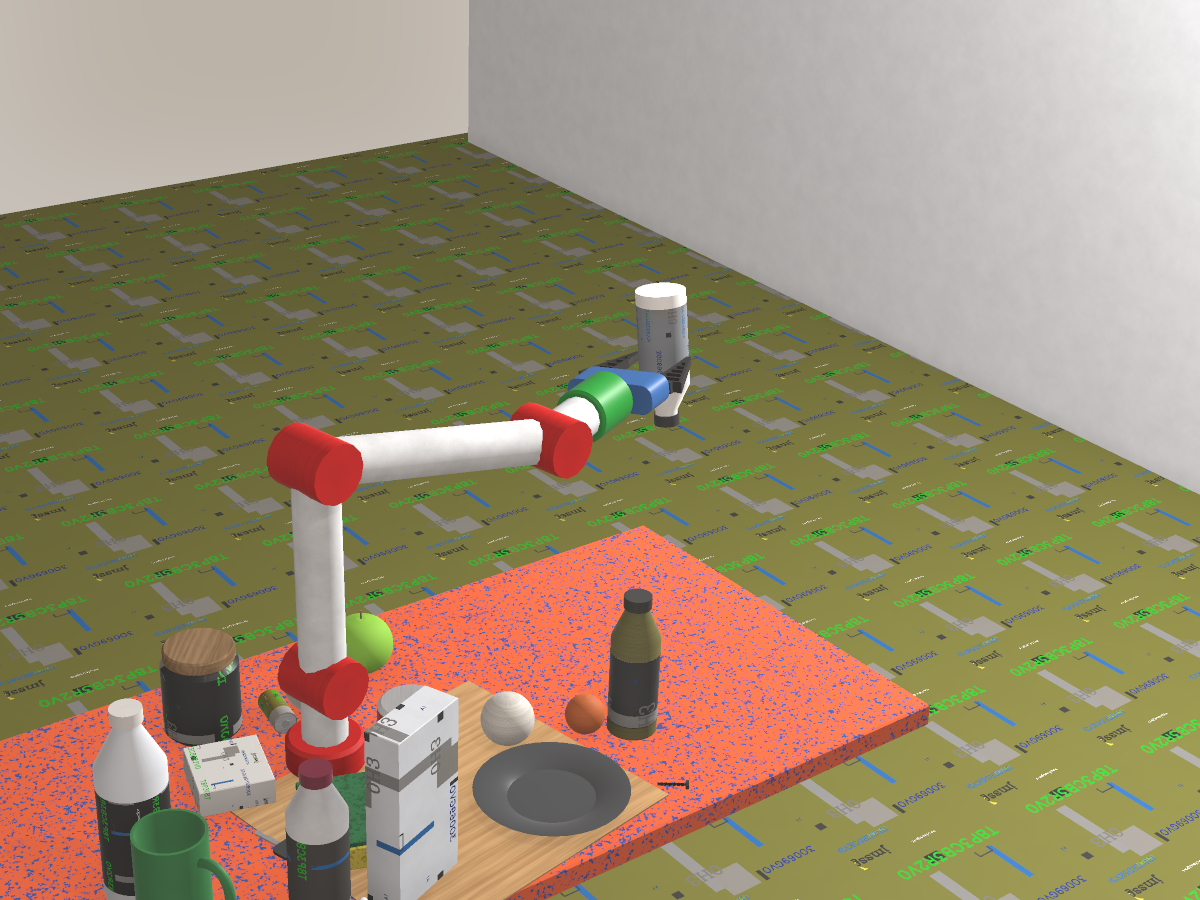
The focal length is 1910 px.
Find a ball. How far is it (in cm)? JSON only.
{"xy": [507, 718], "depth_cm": 197.6}
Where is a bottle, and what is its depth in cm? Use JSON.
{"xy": [126, 792], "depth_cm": 169.9}
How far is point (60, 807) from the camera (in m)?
1.89
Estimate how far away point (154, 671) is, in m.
3.79
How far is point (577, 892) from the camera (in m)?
3.23
